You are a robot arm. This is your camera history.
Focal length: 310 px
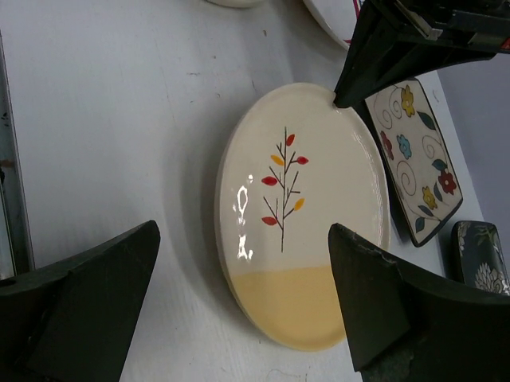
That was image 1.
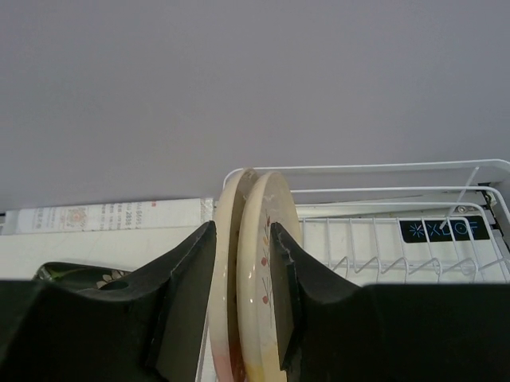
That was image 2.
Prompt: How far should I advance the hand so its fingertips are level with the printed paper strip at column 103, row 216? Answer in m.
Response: approximately 0.186m

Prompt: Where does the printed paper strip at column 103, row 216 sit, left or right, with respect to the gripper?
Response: left

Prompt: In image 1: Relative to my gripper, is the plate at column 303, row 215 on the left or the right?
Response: right

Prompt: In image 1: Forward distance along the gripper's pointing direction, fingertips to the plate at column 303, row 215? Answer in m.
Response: approximately 0.064m

